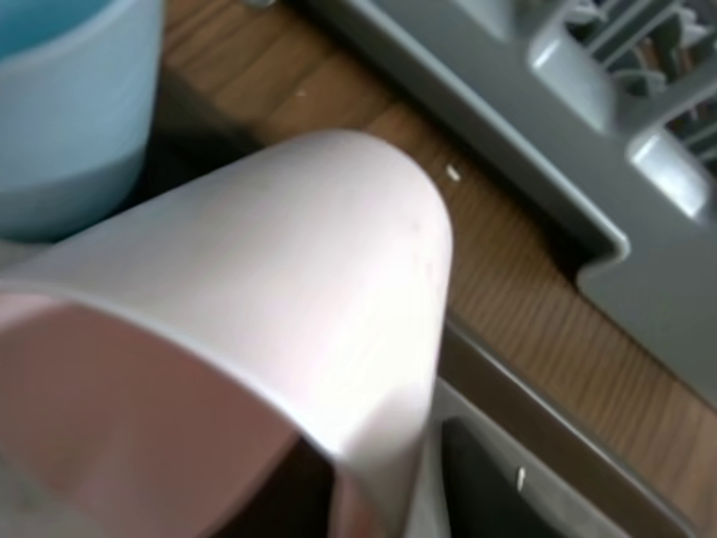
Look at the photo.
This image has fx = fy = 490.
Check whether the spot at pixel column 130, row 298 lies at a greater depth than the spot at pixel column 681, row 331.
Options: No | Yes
No
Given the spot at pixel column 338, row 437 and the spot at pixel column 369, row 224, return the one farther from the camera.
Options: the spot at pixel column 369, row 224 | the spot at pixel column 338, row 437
the spot at pixel column 369, row 224
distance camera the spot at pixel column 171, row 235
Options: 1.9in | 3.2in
3.2in
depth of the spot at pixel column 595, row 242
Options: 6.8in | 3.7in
6.8in
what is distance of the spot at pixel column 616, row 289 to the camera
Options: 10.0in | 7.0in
7.0in
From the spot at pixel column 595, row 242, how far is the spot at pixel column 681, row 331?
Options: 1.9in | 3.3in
1.9in
